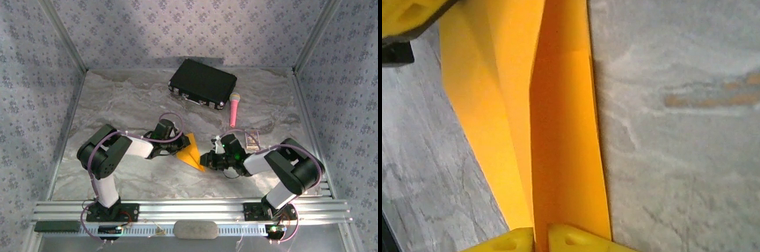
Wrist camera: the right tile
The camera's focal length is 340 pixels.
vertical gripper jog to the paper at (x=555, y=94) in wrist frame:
up: 4 cm
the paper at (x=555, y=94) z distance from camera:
9 cm
